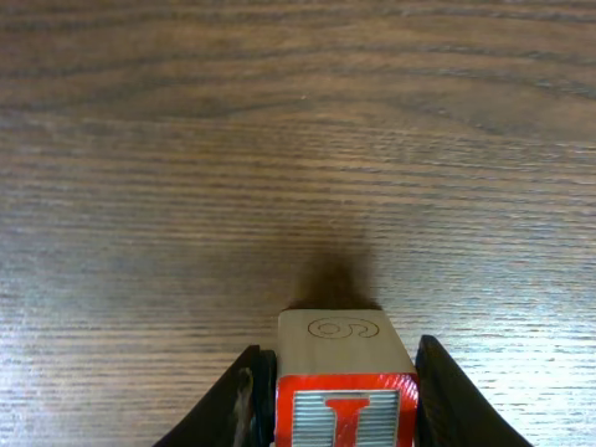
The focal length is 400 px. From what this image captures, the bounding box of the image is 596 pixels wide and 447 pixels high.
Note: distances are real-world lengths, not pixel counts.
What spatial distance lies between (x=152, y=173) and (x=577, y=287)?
123 millimetres

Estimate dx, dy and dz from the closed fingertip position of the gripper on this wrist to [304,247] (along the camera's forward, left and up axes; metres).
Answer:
(0.013, 0.005, 0.028)

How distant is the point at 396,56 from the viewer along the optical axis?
0.319 ft

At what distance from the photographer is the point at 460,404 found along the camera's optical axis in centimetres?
6.6

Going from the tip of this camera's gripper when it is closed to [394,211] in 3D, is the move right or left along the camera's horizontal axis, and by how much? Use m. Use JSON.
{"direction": "right", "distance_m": 0.019}

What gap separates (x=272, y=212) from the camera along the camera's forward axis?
10.5cm

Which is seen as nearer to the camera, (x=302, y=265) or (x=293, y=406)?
(x=293, y=406)

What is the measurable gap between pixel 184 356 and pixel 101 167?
54 millimetres

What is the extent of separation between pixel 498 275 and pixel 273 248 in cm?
6.4

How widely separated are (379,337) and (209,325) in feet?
0.152

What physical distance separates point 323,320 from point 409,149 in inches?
1.95

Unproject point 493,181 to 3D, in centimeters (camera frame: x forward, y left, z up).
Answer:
(10.5, -5.3, 1.1)

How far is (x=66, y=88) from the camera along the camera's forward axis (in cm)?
9.8

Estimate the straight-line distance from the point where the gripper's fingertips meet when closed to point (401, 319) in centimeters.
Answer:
3.0

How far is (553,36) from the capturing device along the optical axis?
9.7 cm

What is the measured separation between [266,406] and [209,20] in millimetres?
88

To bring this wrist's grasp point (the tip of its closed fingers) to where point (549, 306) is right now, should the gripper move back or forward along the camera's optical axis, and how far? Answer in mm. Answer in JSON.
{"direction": "forward", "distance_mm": 18}

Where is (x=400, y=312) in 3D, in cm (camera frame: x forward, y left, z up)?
(11.2, -2.9, -2.5)

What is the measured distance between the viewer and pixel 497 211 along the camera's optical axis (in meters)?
0.106

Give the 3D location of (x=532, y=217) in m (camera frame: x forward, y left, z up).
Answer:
(0.107, -0.065, 0.002)

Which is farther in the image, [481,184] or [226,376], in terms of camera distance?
[481,184]

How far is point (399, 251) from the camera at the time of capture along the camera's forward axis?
0.108m

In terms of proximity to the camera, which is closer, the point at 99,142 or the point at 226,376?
the point at 226,376

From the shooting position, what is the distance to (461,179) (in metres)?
0.104

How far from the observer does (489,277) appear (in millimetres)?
111
